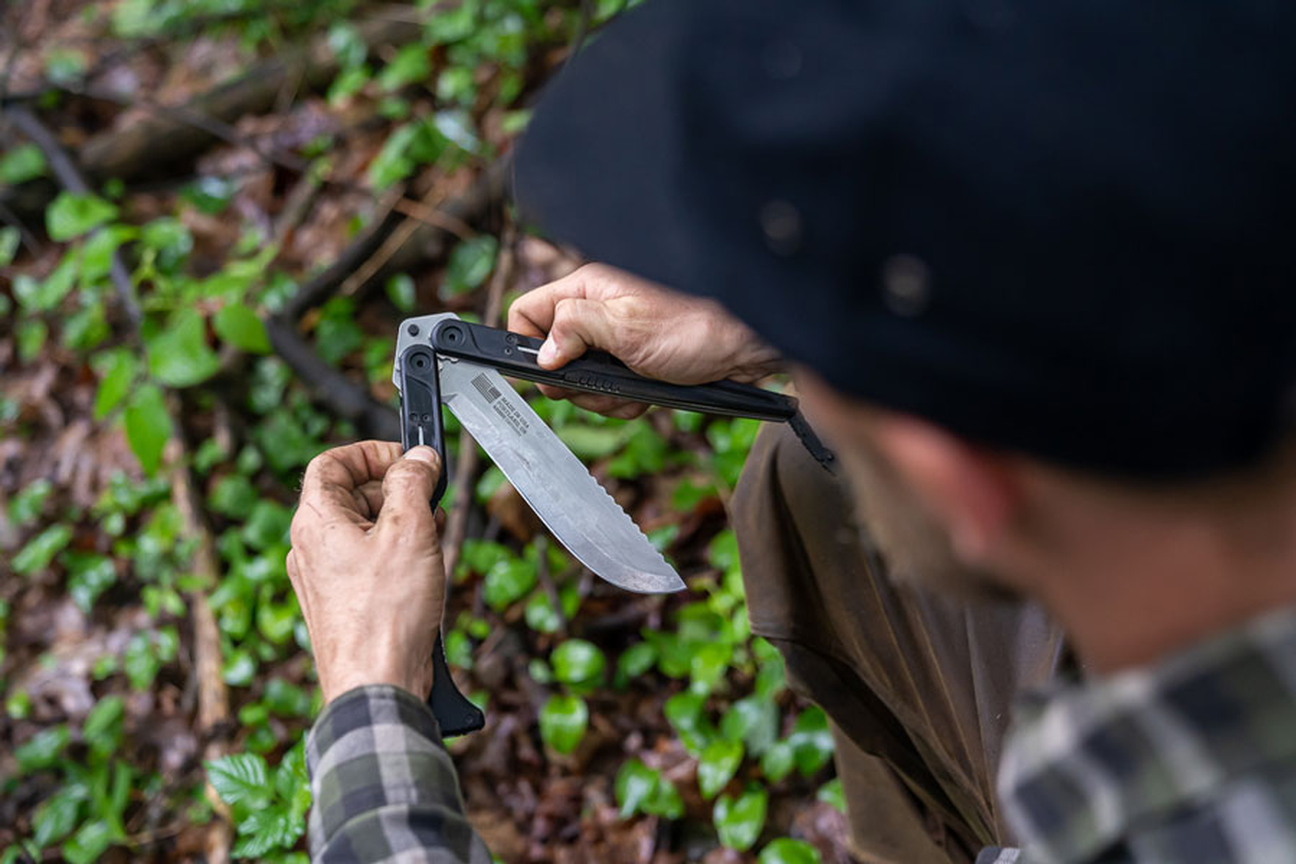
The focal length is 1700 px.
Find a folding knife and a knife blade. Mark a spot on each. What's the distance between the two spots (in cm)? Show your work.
Folding knife: at (539, 452), depth ~ 74.0 cm
Knife blade: at (545, 471), depth ~ 73.9 cm
Offset across the image ~ 0.9 cm
Depth offset = 74.0 - 73.9 = 0.1 cm
Distance = sqrt(offset across the image**2 + depth offset**2) = sqrt(0.9**2 + 0.1**2) = 0.9 cm
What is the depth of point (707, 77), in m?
0.47
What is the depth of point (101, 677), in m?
1.10
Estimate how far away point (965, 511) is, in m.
0.48
